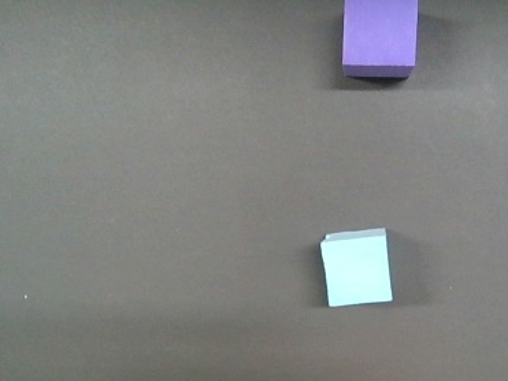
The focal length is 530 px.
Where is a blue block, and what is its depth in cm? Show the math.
Position in the image: (356, 255)
Opposite edges: (324, 270), (388, 264)
Size in the image = sqrt((388 - 324)**2 + (270 - 264)**2) = 64 px
True size ~ 5.9 cm
Depth = focal length * true size / size in the image = 530 * 5.9 / 64 = 48.9 cm
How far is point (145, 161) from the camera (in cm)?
53.4
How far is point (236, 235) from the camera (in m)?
0.542
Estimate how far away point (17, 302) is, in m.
0.574
